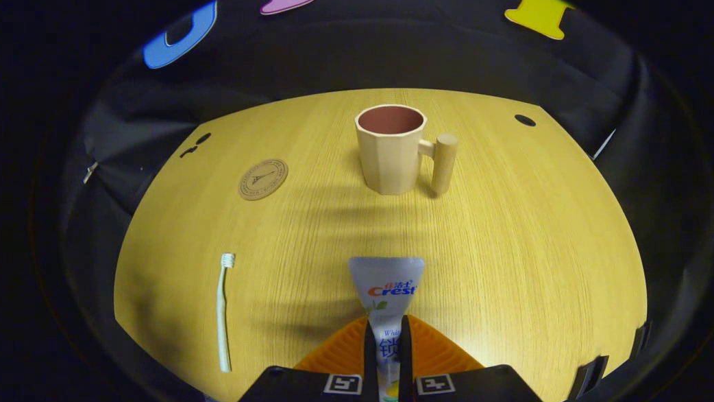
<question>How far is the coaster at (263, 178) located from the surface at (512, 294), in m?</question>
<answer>about 0.388 m</answer>
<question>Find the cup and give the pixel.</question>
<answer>(391, 149)</answer>
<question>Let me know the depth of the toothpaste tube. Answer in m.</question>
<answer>about 0.127 m</answer>
